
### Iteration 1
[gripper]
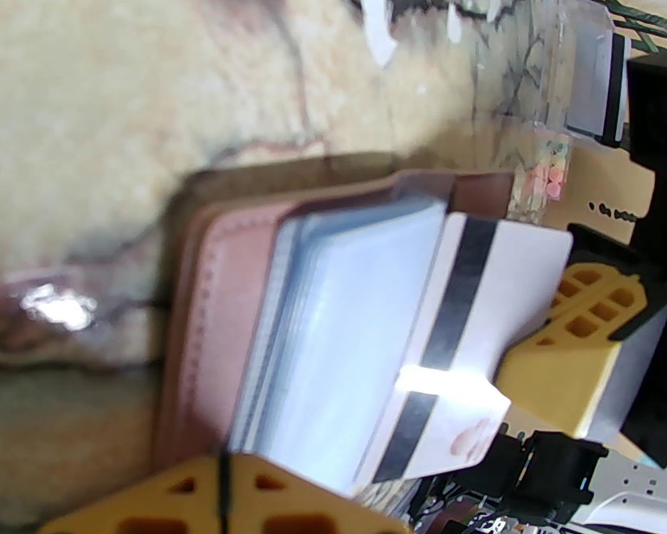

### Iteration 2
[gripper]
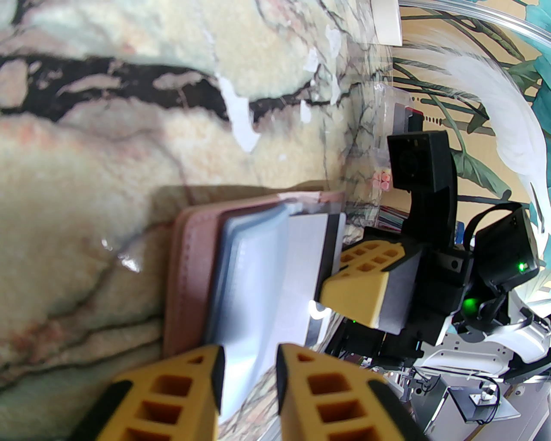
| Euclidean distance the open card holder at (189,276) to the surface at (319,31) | 6 inches |
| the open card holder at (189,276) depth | 3 inches |
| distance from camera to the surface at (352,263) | 7 inches |
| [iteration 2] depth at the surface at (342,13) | 7 inches |
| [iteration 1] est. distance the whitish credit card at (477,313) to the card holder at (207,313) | 4 inches |
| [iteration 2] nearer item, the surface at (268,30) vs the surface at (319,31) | The surface at (268,30) |
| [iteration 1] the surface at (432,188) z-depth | 5 inches |
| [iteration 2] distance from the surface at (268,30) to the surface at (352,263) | 5 inches |
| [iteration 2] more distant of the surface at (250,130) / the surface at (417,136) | The surface at (417,136) |
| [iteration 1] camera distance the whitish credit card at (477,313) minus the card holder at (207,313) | 3 inches |
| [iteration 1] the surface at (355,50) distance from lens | 4 inches |
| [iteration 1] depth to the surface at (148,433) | 3 inches |
